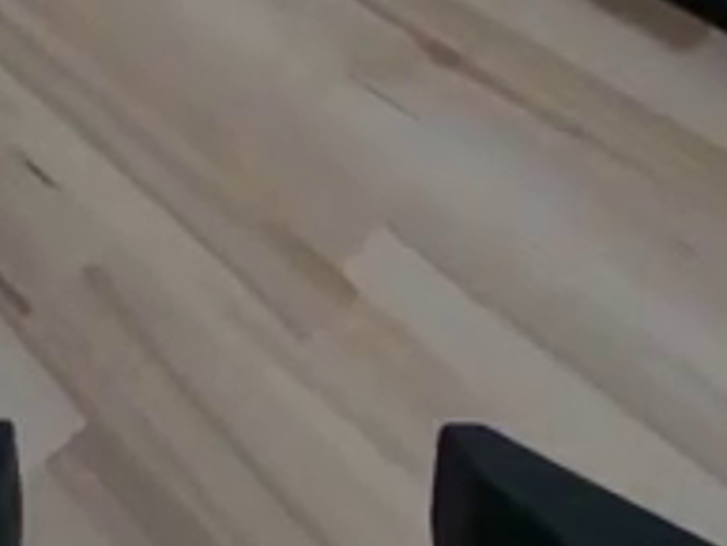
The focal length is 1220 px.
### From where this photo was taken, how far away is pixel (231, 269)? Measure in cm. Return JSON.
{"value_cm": 43}

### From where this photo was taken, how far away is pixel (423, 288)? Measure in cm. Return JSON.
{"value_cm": 42}

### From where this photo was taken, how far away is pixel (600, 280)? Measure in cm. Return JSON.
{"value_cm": 41}

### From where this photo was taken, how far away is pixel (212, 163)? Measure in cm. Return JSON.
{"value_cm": 46}

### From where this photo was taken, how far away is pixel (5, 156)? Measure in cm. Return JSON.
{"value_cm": 48}

